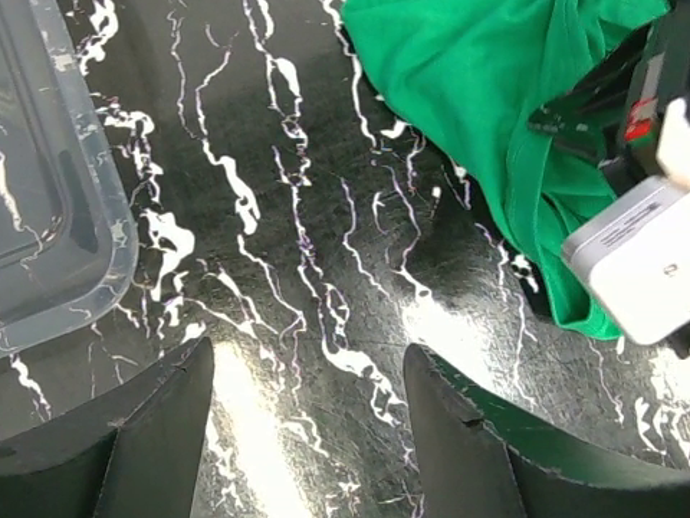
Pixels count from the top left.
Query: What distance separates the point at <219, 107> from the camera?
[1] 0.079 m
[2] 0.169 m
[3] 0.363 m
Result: [3]
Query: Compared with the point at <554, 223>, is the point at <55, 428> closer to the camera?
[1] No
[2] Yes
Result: [2]
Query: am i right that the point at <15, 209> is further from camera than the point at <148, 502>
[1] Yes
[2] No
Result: [1]
